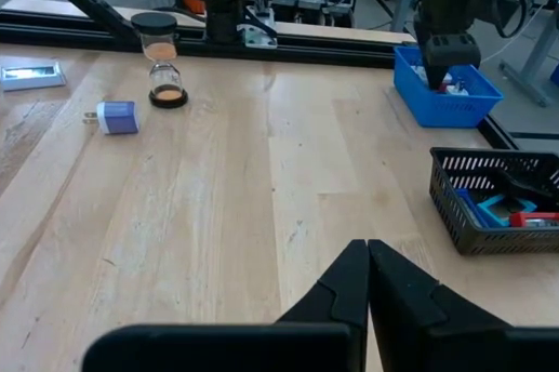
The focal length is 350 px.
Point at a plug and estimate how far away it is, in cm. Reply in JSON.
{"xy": [115, 116], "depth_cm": 36.8}
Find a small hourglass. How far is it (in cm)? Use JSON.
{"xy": [155, 24], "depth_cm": 37.4}
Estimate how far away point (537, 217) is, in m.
0.342
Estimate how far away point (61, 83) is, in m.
0.433
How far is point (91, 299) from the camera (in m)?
0.251
